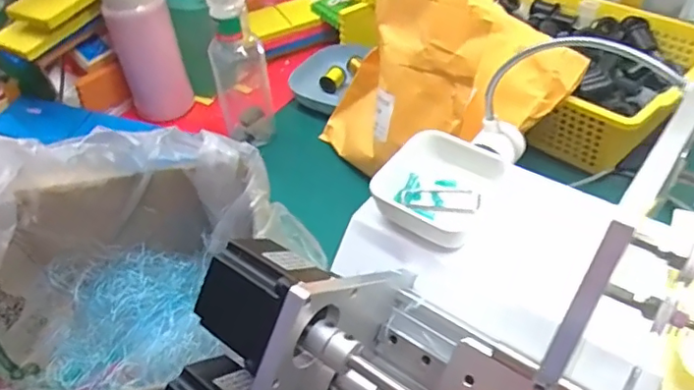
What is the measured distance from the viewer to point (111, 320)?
46.9 cm

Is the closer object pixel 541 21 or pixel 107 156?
pixel 107 156

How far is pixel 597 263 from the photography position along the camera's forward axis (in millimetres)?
248

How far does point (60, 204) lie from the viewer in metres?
0.462

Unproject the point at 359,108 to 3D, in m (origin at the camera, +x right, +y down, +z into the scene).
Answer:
(0.014, -0.102, 0.666)

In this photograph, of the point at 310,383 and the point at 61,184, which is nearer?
the point at 310,383

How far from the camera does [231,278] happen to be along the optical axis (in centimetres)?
31.4

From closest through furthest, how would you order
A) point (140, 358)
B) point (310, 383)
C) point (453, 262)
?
point (310, 383) < point (453, 262) < point (140, 358)

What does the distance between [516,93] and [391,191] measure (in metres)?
0.236

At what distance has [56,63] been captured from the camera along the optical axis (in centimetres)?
79.3

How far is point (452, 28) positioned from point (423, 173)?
6.23 inches

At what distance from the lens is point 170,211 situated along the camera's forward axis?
0.495 meters

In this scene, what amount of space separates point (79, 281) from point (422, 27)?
388 millimetres

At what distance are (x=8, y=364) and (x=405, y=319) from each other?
0.316 metres

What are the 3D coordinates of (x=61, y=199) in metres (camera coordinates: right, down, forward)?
(-0.241, 0.004, 0.461)

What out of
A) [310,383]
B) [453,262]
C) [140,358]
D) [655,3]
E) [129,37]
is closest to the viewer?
[310,383]

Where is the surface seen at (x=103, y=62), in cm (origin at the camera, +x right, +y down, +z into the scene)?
(-31.8, -17.3, 71.8)

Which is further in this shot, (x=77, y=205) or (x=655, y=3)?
(x=655, y=3)

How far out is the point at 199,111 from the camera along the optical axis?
76.2cm

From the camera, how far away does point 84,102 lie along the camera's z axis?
730 mm

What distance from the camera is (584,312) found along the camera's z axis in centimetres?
25.0

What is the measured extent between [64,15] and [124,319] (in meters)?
0.389

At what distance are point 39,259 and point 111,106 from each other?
13.50 inches
